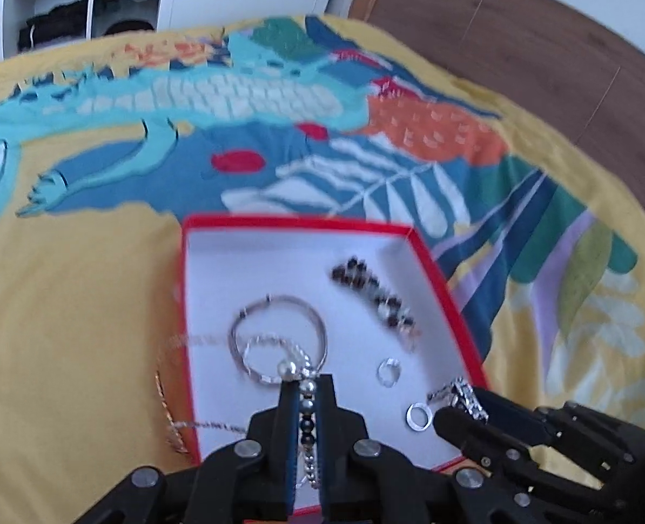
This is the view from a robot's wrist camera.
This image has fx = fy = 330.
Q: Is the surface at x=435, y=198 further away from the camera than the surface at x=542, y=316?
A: yep
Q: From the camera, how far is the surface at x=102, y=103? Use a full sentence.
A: Looking through the camera, the surface at x=102, y=103 is about 0.391 metres away.
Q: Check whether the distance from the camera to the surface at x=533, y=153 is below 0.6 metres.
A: yep
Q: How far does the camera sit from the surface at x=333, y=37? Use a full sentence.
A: The photo places the surface at x=333, y=37 at a depth of 0.732 metres.
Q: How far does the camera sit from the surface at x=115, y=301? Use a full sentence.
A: From where the picture was taken, the surface at x=115, y=301 is about 0.206 metres away.
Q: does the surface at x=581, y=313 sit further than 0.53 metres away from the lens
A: nope
